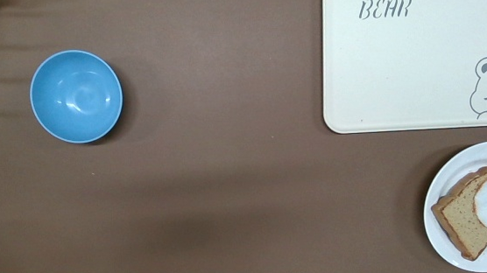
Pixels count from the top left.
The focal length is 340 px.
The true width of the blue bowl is 132 mm.
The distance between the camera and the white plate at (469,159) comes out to 549 mm.
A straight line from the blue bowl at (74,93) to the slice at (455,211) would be 633 mm long.
